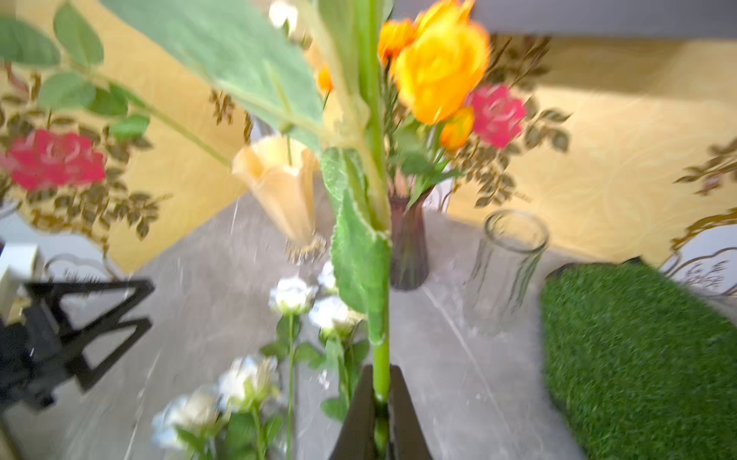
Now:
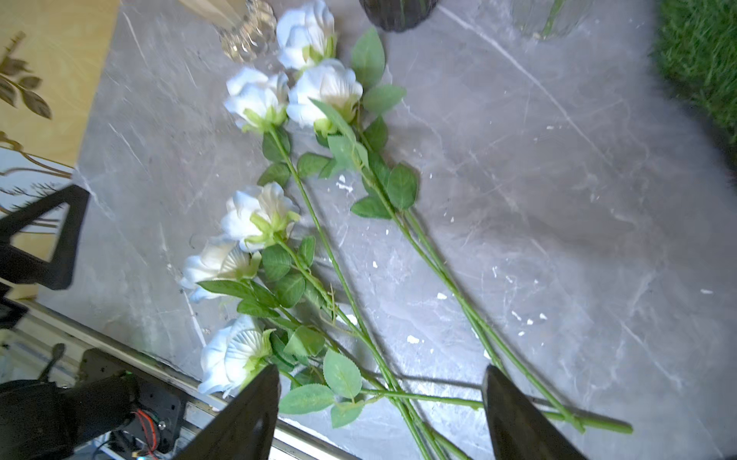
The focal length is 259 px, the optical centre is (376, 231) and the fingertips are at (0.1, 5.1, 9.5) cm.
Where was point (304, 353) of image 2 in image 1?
out of view
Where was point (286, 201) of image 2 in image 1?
[274, 375]
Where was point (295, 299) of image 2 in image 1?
out of view
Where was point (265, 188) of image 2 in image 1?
[266, 360]
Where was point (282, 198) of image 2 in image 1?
[273, 372]
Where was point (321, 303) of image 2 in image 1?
out of view
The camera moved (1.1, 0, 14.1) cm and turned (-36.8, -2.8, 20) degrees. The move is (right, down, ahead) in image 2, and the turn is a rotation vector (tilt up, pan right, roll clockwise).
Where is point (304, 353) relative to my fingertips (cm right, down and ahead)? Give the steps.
Same point in image 1: out of view, so can't triangulate
Depth by eye ≈ 26.0 cm
Right of the camera ≈ -7.3 cm
Down from the camera ≈ 11.4 cm
From the fingertips = (right, down, depth) − fingertips = (-7.3, 11.4, 26.0) − (0.1, 5.1, 9.5) = (-7.4, 6.3, 16.5) cm
Is that point where the fingertips would close? no
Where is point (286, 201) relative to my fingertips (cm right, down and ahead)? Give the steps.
Same point in image 1: (274, 375)
Lens distortion: small, but non-square pixels can throw off triangulation
Depth by eye ≈ 32.4 cm
Right of the camera ≈ -11.3 cm
Down from the camera ≈ -3.5 cm
From the fingertips = (right, down, depth) − fingertips = (-11.3, -3.5, 32.4) − (0.1, 5.1, 9.5) = (-11.4, -8.6, 22.9) cm
Is that point where the fingertips would close? no
